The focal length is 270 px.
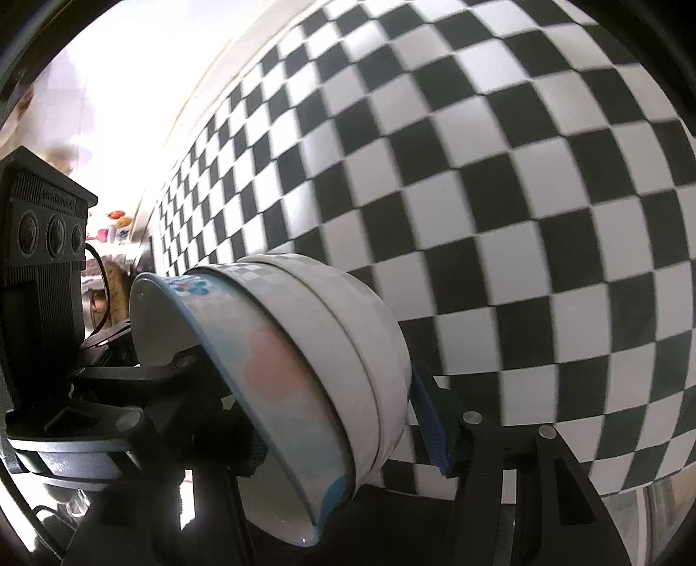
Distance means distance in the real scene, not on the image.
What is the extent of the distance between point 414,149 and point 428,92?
0.172ft

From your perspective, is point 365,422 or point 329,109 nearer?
point 365,422

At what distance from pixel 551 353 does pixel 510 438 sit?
0.384ft

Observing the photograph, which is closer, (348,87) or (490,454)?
(490,454)

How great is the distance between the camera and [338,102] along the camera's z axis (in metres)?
0.21

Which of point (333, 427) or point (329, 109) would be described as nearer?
point (333, 427)

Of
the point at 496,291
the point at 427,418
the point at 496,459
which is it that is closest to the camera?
the point at 496,459

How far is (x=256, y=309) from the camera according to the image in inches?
2.75

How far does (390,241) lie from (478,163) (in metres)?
0.09

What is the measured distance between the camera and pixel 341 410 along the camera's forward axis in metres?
0.07

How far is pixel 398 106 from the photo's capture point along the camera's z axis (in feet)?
0.58

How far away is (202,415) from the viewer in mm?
69

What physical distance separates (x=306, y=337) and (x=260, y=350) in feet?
0.05

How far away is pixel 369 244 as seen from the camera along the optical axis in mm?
218

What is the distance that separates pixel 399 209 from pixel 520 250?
0.10 meters

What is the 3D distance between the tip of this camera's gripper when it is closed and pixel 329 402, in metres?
0.06

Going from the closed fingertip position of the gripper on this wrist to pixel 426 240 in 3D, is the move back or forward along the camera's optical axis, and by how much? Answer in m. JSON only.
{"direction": "forward", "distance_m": 0.059}

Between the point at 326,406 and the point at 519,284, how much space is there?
5.92 inches

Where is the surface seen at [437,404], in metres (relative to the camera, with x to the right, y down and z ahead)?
(0.033, 0.039, 0.087)

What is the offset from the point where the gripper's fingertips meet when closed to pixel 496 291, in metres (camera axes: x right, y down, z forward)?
(0.100, -0.039, 0.033)

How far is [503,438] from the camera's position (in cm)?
6.5

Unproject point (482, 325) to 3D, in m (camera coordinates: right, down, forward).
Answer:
(0.096, 0.021, 0.172)

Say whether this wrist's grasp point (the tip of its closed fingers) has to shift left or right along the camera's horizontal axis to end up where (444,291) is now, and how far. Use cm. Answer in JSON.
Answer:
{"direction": "right", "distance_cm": 7.0}

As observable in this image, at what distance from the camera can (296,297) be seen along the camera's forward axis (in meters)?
0.08

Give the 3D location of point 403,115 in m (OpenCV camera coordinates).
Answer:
(0.045, -0.143, 0.175)

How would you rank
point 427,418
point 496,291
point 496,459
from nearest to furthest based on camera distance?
point 496,459, point 427,418, point 496,291

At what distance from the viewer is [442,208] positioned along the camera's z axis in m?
0.18
